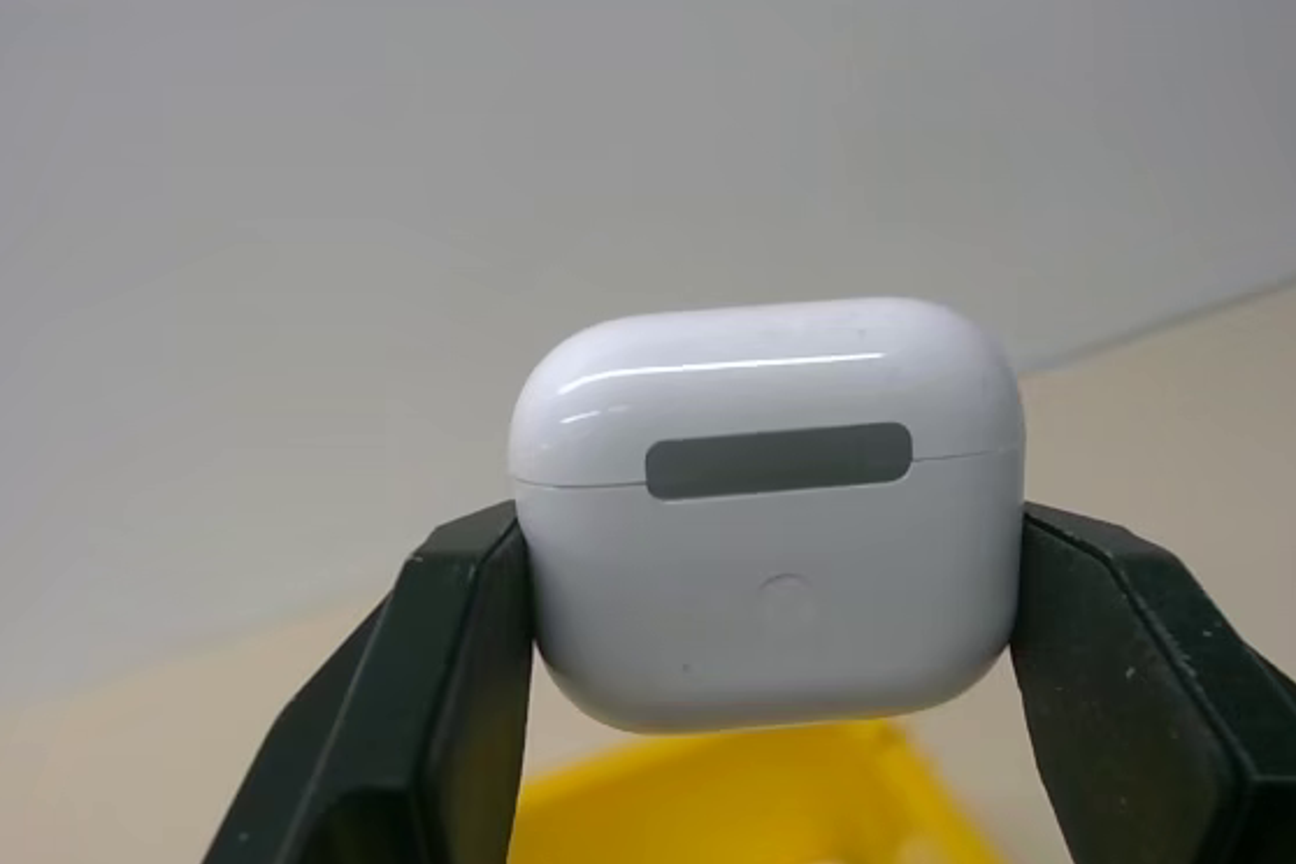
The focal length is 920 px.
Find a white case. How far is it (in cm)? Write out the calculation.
Position in the image: (772, 495)
Opposite edges: (526, 534), (1019, 495)
Size in the image = √((1019 - 526)² + (534 - 495)²) = 495 px
Actual size ≈ 4.8 cm
Distance = focal length · actual size / size in the image = 920 · 4.8 / 495 = 8.9 cm
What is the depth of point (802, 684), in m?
0.091
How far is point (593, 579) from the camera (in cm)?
8.8
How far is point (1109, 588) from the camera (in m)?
0.074
